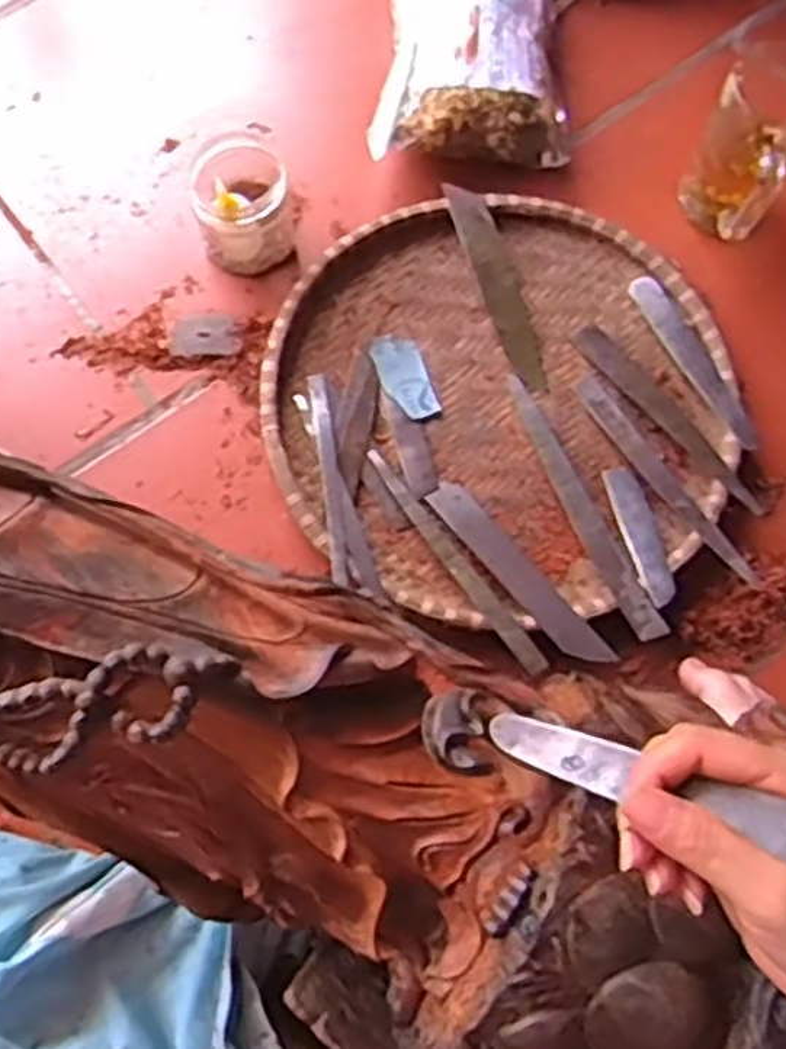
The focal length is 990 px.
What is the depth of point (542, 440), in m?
0.71
